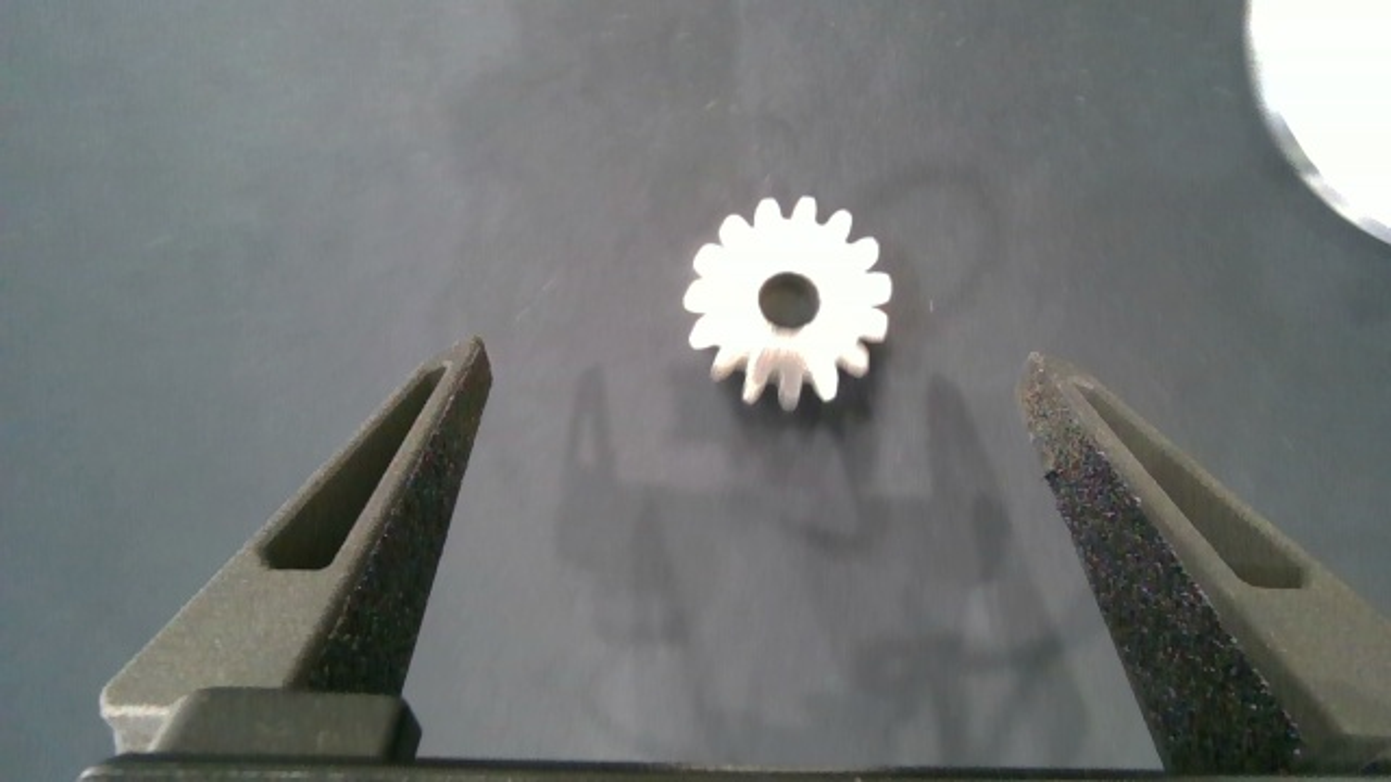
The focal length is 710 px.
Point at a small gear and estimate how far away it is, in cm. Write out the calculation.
Location: (785, 296)
Edge pixels: (685, 304), (881, 304)
Apparent size = 881 − 685 = 196 px
Physical size ≈ 4.8 cm
Distance from the camera = focal length × physical size / apparent size = 710 × 4.8 / 196 = 17.4 cm
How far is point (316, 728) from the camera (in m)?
0.061
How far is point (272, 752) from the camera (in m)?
0.059
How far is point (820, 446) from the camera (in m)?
0.206
